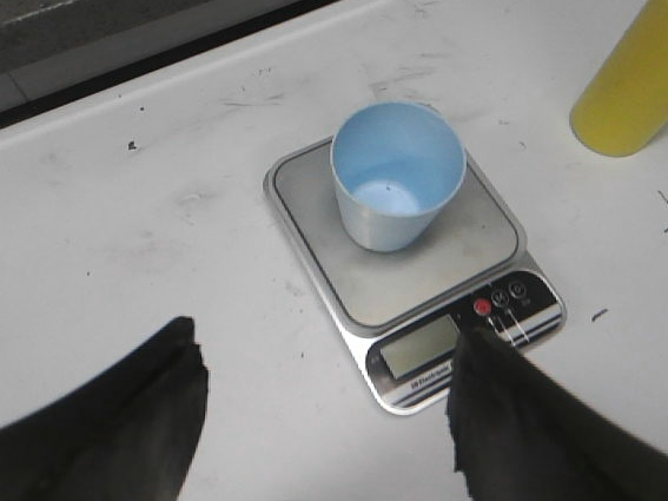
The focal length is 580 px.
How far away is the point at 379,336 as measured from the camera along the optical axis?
0.383m

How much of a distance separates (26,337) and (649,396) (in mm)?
423

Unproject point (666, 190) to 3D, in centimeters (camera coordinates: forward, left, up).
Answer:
(45.9, -26.4, 4.8)

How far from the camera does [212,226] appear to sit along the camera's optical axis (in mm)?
432

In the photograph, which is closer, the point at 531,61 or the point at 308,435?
the point at 308,435

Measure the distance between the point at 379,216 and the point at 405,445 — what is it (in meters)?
0.159

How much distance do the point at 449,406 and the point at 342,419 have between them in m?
0.274

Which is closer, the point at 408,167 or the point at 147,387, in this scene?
the point at 147,387

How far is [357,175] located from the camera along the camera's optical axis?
387mm

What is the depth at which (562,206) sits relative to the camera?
450 mm

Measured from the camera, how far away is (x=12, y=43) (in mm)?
394

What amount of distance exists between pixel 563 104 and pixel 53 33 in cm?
40.1

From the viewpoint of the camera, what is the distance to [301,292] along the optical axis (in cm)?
41.5

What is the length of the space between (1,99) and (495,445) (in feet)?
1.547

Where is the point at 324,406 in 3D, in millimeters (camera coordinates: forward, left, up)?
(386, 6, -102)

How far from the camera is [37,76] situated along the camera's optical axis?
1.452 feet

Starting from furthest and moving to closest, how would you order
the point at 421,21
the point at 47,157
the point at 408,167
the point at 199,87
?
1. the point at 421,21
2. the point at 199,87
3. the point at 47,157
4. the point at 408,167

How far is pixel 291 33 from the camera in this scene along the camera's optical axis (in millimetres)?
505

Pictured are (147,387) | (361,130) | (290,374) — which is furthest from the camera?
(290,374)

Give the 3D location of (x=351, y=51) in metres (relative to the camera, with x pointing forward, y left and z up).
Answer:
(0.501, -0.015, 0.174)

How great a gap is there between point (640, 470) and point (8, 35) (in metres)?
0.442

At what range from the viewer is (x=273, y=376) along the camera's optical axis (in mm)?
392

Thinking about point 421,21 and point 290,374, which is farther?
point 421,21
